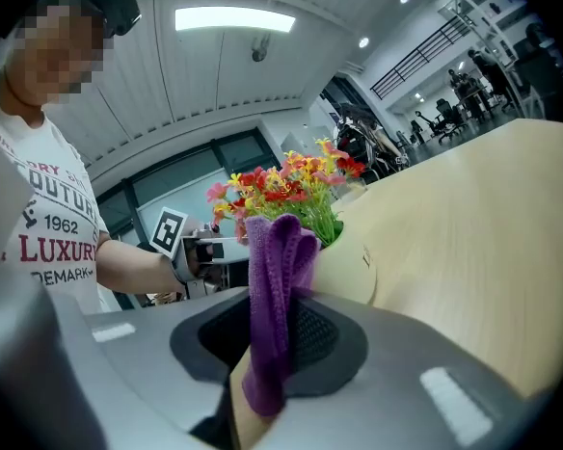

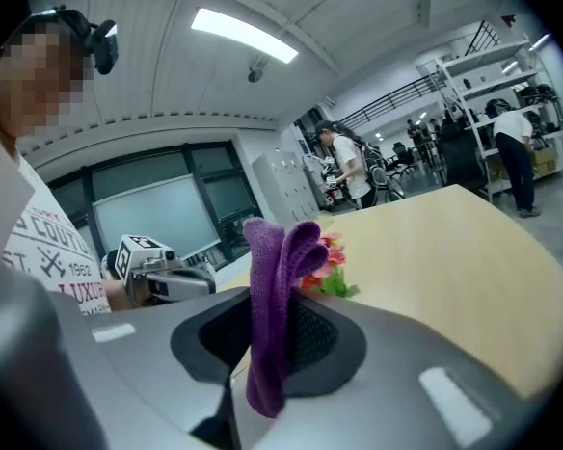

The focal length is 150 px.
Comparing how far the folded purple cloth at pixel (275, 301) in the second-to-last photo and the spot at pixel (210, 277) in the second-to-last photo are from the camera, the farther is the spot at pixel (210, 277) in the second-to-last photo.
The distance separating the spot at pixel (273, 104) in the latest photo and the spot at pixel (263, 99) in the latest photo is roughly 33.5 centimetres.
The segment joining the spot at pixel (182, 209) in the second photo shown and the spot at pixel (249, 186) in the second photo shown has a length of 136.3 centimetres.
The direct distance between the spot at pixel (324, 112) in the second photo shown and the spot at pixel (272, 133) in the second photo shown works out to 522.9 centimetres.
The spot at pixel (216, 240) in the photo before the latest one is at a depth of 17.3 centimetres.
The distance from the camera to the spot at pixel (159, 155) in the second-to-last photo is 184.1 centimetres.
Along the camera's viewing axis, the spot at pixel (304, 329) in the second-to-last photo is 7.7 centimetres out.
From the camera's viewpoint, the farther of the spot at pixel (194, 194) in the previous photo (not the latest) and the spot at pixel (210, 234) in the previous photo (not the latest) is the spot at pixel (194, 194) in the previous photo (not the latest).
